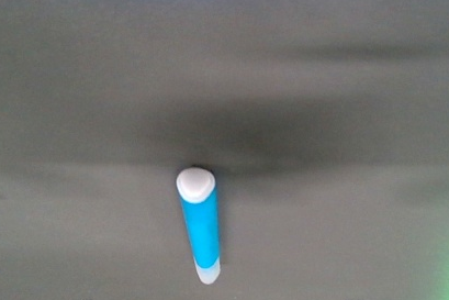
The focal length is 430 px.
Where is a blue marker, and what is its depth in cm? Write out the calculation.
Pixel: (200, 232)
Edge pixels: (187, 228), (219, 221)
Span in the image = √((219 - 187)² + (228 - 221)²) = 33 px
Physical span ≈ 1.5 cm
Depth = focal length · physical span / span in the image = 430 · 1.5 / 33 = 19.5 cm
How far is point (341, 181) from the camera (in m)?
0.177
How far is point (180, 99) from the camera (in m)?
0.134
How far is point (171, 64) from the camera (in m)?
0.121
